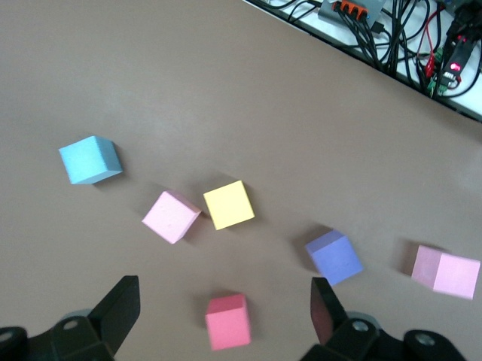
**fingertips to the red-pink block at pixel (227, 313), forward component along the gripper's axis only?
[A] 277mm [B] 525mm [C] 995mm**
[A] 277mm

**Is the pink block at pixel (171, 216) to the gripper's left or to its right?
[A] left [B] right**
[A] left

**Please tell me how far I should go up or down in the tool frame to center on the yellow block at pixel (228, 203).**
up: 7mm

